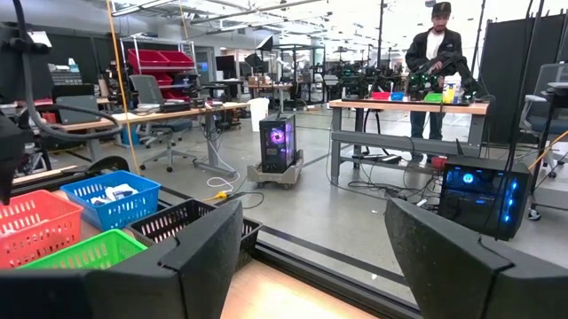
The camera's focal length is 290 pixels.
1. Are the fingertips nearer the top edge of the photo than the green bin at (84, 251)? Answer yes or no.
yes
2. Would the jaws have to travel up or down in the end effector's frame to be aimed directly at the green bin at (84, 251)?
down
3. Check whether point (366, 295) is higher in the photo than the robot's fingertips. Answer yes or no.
no
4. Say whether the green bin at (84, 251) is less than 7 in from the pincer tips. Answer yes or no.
no
